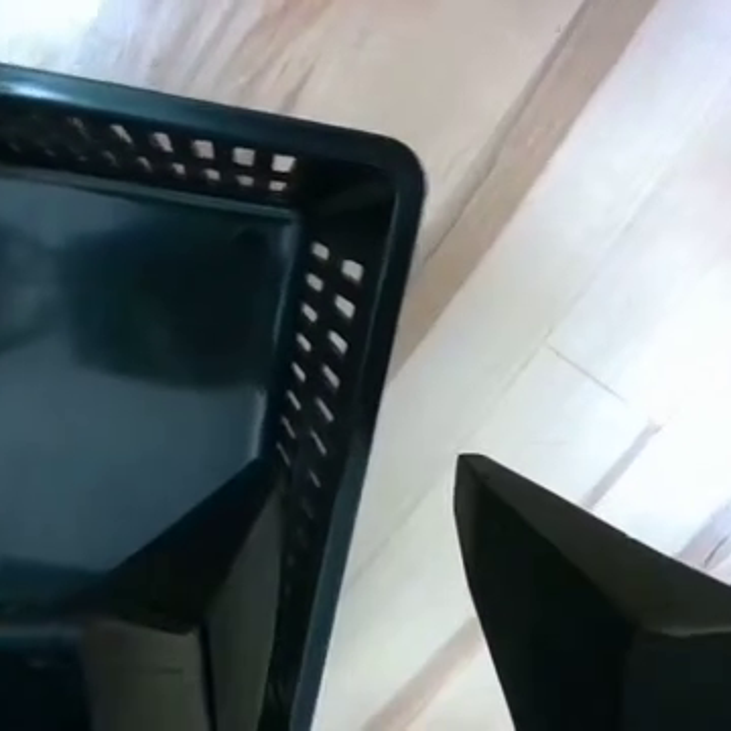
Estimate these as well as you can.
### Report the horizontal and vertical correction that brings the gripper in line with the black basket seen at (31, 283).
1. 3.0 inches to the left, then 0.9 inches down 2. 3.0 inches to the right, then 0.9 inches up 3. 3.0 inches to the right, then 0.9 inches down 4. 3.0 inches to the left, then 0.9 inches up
4.

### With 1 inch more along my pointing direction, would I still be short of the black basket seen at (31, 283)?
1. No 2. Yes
2.

